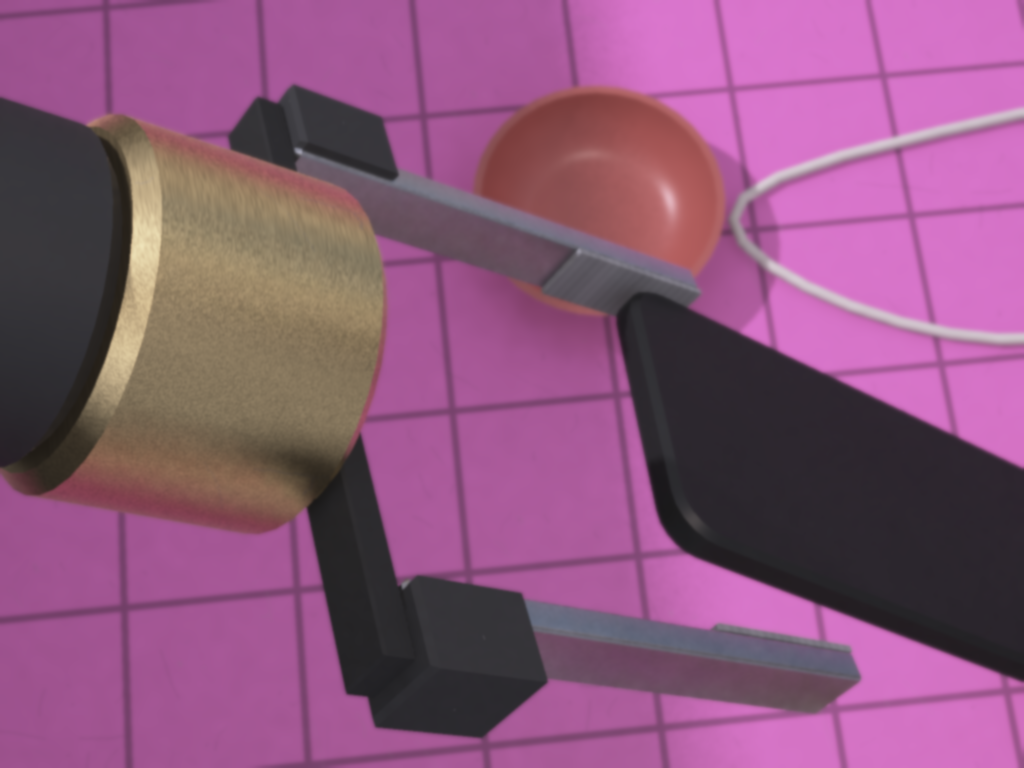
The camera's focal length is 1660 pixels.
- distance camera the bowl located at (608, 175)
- Roughly 0.617m.
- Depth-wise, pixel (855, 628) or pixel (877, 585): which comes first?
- Pixel (877, 585).
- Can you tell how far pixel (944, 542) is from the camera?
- Roughly 0.369m.
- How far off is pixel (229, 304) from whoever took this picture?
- Roughly 0.237m.
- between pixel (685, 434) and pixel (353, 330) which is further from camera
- Pixel (685, 434).
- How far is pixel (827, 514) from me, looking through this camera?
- Roughly 0.345m.
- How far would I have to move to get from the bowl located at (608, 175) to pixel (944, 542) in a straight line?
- Roughly 0.279m.
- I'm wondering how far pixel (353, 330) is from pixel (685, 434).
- Roughly 0.101m.
